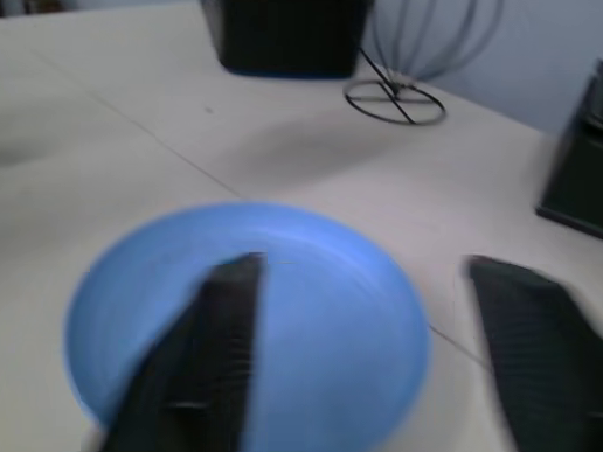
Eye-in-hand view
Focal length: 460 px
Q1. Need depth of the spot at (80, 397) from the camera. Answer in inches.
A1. Roughly 7.7 in.

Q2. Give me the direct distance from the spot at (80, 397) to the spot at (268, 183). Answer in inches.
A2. Estimated: 9.8 in.

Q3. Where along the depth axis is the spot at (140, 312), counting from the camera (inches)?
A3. Roughly 10.4 in.

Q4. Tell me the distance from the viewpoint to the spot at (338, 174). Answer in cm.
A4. Approximately 43.9 cm.

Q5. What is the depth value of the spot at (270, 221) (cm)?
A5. It's 33.3 cm away.

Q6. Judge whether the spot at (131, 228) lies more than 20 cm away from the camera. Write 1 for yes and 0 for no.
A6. 1

